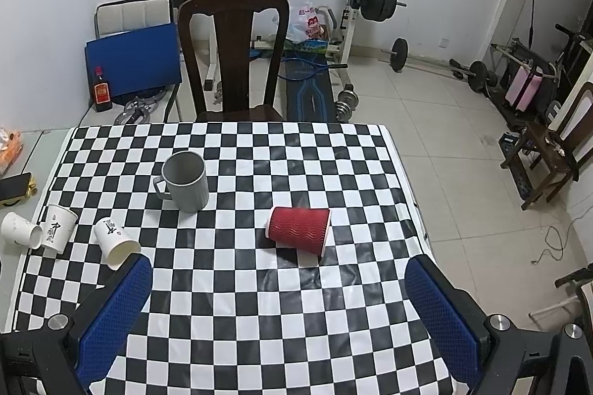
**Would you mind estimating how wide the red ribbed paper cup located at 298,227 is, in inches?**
2.8 inches

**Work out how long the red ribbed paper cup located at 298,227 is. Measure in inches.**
4.2 inches

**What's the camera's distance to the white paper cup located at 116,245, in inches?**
18.1 inches

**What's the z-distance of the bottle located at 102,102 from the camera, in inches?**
46.8 inches

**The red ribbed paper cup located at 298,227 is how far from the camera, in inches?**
20.4 inches

